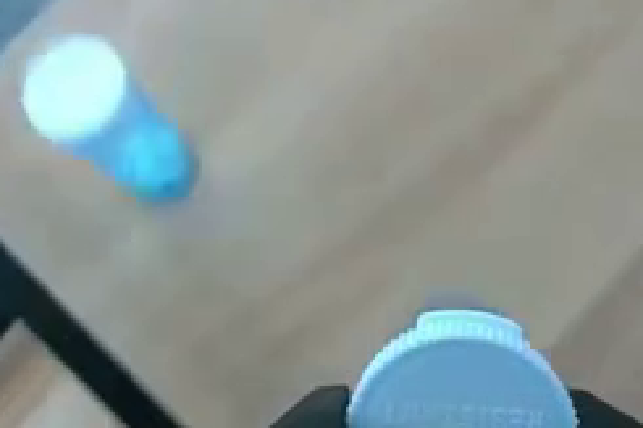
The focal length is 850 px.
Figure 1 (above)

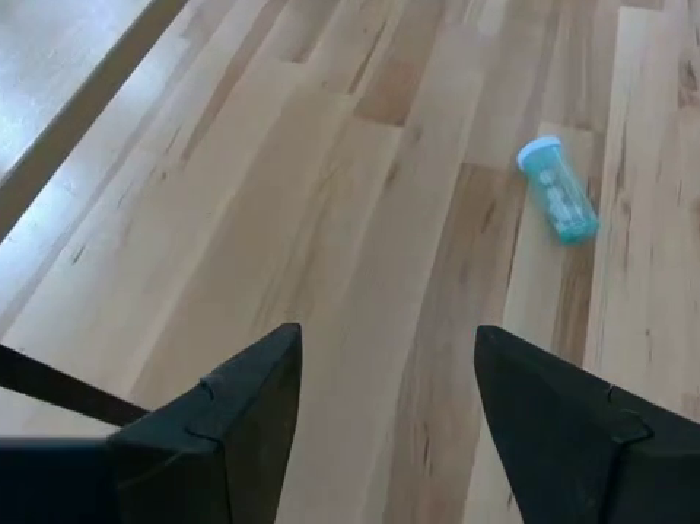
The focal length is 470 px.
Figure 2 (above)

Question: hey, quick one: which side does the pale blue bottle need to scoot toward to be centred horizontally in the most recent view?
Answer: left

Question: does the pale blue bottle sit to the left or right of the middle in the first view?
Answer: left

